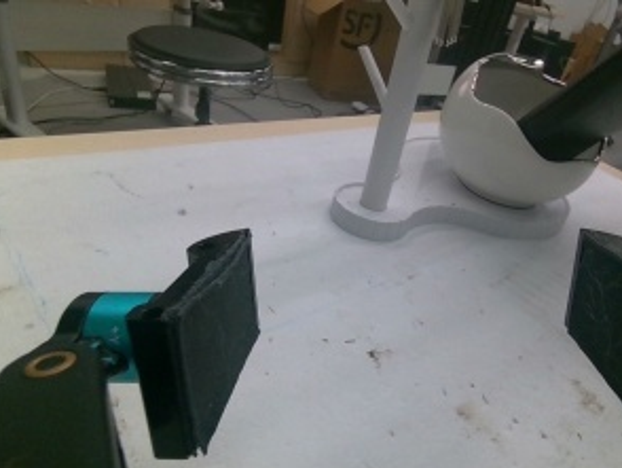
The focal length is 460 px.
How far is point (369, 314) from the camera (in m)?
0.26
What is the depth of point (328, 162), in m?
0.41
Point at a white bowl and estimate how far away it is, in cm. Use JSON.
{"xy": [500, 136], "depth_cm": 33.4}
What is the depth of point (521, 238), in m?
0.37
